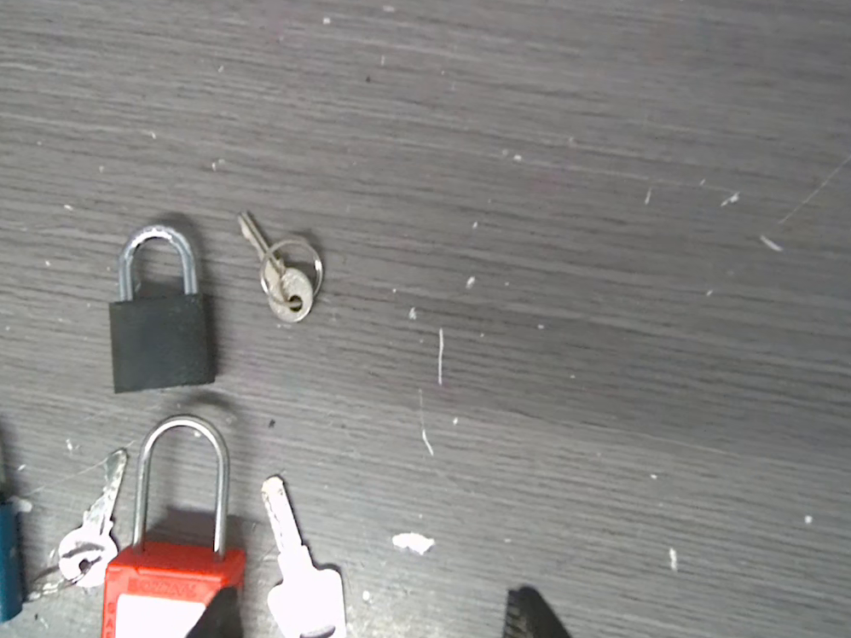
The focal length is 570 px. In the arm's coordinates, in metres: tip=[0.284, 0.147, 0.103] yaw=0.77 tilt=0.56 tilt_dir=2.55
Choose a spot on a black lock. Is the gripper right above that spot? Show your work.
Black lock: at (161, 339)
Spot straight below the gripper: (409, 477)
Error right in the picture ≈ -0.079 m
Error up in the picture ≈ 0.042 m
Picture right, in the arm's axes = (cos(yaw), sin(yaw)) = (cos(0.77), sin(0.77)) = (0.718, 0.696)
Picture up, in the arm's axes = (-sin(yaw), cos(yaw)) = (-0.696, 0.718)
Move = error right · picture right + error up · picture up = -0.079 · (0.718, 0.696) + 0.042 · (-0.696, 0.718) = (-0.086, -0.025) m
New position = tip + move = (0.284, 0.147) + (-0.086, -0.025) = (0.198, 0.122) m
Distance to move = √((-0.086)² + (-0.025)²) = 0.090 m
Lined up (within 0.02 m)? 0.090 ≥ 0.02, so no
